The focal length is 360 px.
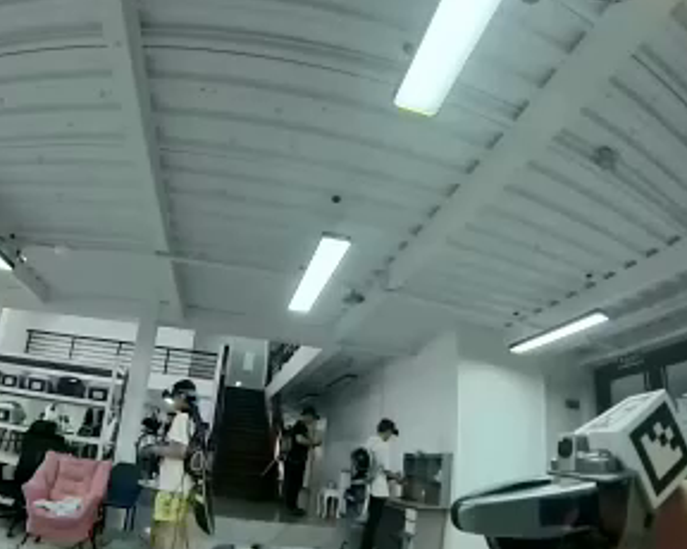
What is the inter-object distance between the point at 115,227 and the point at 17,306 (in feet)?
8.730

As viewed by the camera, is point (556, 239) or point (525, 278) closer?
point (556, 239)

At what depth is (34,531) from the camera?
1.588 m

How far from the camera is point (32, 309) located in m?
3.903

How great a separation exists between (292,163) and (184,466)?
7.549 feet

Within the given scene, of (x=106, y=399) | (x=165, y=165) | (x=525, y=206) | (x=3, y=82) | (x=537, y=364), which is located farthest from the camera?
(x=537, y=364)

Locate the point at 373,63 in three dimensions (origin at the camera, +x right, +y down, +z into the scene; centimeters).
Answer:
(18.6, -107.9, 185.8)

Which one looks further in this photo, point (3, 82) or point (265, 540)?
point (265, 540)

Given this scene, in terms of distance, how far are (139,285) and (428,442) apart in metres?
4.066

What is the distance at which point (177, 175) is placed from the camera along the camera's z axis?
2.429 metres

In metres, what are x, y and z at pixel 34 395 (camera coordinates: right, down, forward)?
(-3.511, 1.225, 2.987)

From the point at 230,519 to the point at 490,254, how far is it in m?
4.020

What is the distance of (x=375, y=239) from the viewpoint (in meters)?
3.220

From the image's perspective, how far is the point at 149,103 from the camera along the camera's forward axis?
1864 millimetres

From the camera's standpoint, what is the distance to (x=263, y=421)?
504.3 centimetres

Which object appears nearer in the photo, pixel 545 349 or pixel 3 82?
pixel 3 82

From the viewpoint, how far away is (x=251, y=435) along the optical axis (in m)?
4.890

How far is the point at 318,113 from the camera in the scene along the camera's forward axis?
2.117 metres

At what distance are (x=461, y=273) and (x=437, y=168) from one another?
4.665 ft

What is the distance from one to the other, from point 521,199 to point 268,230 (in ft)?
6.435

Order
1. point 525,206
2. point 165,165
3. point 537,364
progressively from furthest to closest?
point 537,364 → point 525,206 → point 165,165

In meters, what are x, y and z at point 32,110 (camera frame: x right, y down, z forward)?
(-1.826, -1.176, 1.742)

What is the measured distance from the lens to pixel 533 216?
9.391ft
